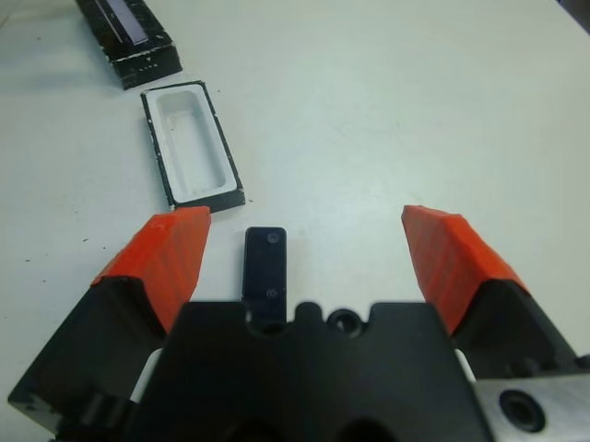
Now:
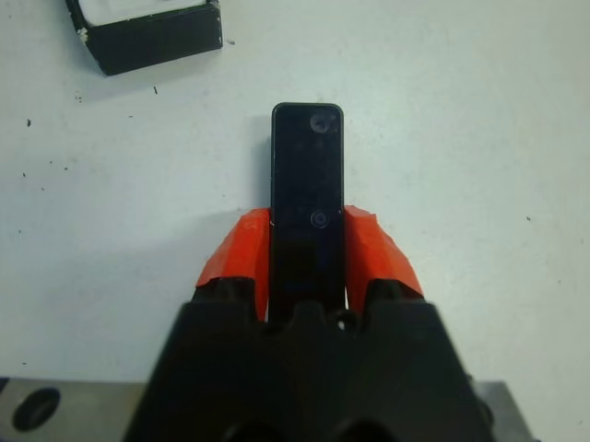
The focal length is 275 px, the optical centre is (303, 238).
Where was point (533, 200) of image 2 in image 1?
hidden
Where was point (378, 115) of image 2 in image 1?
[336, 238]
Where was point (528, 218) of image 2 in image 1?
hidden
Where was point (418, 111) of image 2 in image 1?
[364, 235]
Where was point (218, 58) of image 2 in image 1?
[242, 209]
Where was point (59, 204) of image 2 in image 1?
hidden
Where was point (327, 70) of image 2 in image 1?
[305, 213]
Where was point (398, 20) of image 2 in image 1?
[351, 182]
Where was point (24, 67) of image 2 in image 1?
[136, 215]
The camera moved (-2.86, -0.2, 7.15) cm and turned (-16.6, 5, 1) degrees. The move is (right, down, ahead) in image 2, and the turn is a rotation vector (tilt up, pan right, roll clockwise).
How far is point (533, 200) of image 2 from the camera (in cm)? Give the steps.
Match in image 1: hidden, so can't triangulate
Depth ≈ 14.3 cm
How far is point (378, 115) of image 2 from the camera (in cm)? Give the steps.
Match in image 1: (336, 238)
Lens distortion: small
Corrected for the turn = (336, 238) rotated by (16.6, -5, -1) degrees = (312, 156)
Parallax in x = 312 − 378 = -66 px
Pixels from centre = 312 − 303 = 9 px
Depth = (focal length × move right − pixels from centre × move ahead) ÷ parallax = (275 × (-2.86) − 9 × 7.15) ÷ (-66) = (-786.5 − 64.35) ÷ (-66) = -850.85 ÷ (-66) = 12.9 cm
